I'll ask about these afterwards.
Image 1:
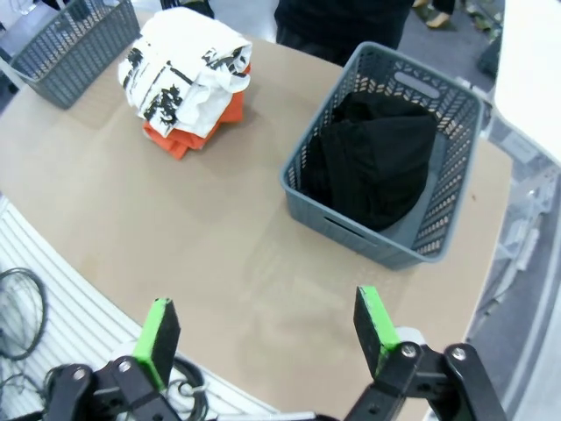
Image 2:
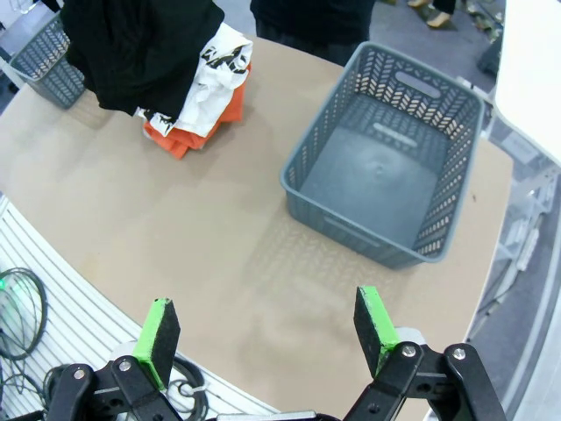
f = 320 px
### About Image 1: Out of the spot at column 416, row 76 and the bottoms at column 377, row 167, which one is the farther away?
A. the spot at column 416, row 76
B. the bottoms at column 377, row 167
A. the spot at column 416, row 76

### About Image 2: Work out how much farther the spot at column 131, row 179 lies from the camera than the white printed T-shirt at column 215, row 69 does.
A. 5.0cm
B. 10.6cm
B. 10.6cm

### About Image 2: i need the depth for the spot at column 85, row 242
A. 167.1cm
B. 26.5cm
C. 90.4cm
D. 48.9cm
D. 48.9cm

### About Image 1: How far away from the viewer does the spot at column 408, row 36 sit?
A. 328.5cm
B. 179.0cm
B. 179.0cm

